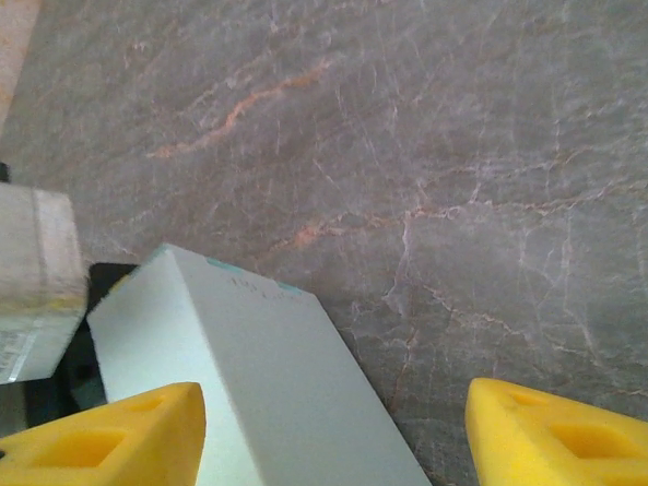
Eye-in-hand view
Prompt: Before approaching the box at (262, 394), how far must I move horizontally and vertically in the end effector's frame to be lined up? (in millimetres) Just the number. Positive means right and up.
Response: (-22, -31)

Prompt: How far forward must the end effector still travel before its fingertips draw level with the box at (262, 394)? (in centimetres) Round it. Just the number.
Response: 3

